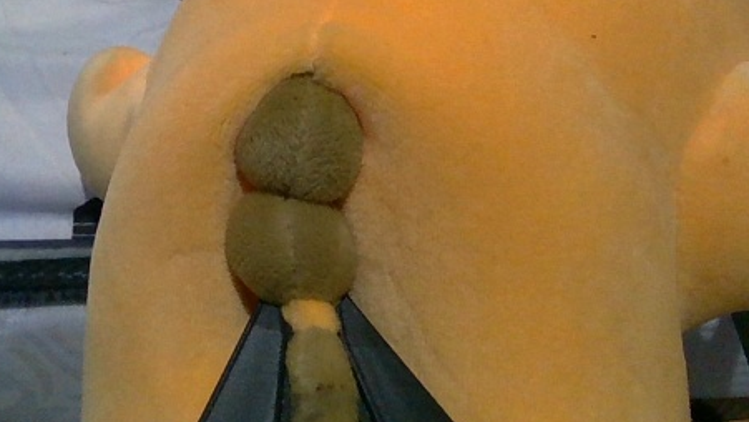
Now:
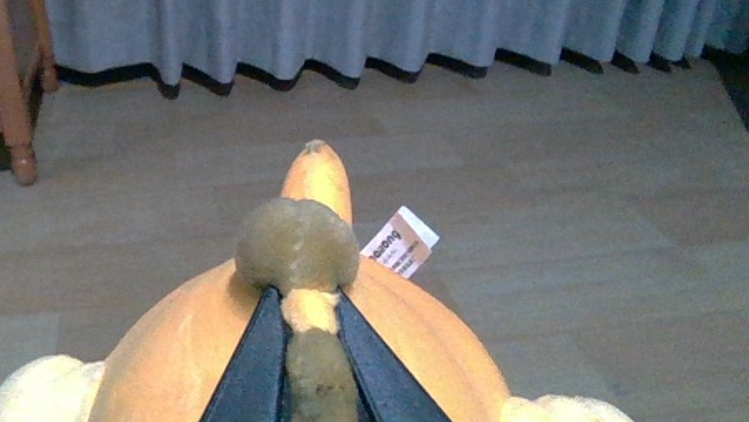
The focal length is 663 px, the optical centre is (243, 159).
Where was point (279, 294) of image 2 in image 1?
on the gripper
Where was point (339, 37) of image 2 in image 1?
hidden
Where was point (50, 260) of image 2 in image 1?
hidden
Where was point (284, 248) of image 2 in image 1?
moved
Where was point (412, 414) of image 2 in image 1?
on the gripper
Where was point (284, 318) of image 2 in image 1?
on the gripper
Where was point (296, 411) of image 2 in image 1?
on the gripper
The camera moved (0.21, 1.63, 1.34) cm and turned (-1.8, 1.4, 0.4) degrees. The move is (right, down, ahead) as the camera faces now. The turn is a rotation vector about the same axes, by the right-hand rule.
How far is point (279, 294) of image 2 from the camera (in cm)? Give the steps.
Same point in image 1: it moves with the camera, so can't triangulate
Depth ≈ 10.1 cm
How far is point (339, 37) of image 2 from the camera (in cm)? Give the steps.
Same point in image 1: hidden, so can't triangulate
Depth ≈ 137.4 cm
